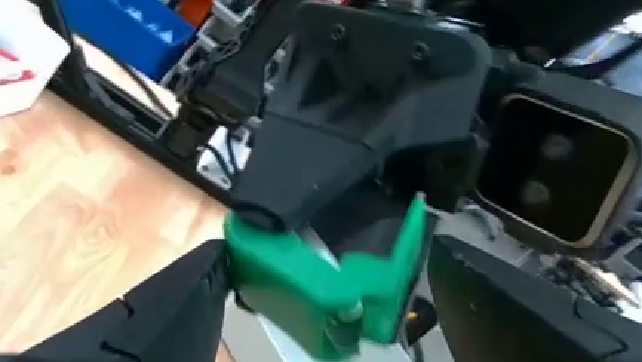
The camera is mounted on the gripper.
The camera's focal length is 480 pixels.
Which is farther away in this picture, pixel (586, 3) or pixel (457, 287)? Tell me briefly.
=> Checking pixel (586, 3) against pixel (457, 287), the farther from the camera turns out to be pixel (586, 3).
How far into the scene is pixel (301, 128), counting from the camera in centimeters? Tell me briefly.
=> In camera coordinates, pixel (301, 128) has a depth of 12.3 centimetres.
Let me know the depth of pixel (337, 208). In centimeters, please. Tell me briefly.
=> The range from the camera to pixel (337, 208) is 14.5 centimetres.
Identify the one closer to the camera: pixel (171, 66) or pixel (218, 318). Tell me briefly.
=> Of pixel (171, 66) and pixel (218, 318), nearest the camera position is pixel (218, 318).
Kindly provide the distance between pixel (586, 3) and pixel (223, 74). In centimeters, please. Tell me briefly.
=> Pixel (586, 3) and pixel (223, 74) are 40.5 centimetres apart.
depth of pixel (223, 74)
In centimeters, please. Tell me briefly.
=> The z-distance from the camera to pixel (223, 74) is 53.1 centimetres.
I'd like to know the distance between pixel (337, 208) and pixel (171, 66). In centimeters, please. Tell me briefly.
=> Measured point to point, pixel (337, 208) and pixel (171, 66) are 227.2 centimetres apart.
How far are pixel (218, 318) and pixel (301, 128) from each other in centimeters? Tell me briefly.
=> A straight line from pixel (218, 318) to pixel (301, 128) would be 5.2 centimetres long.
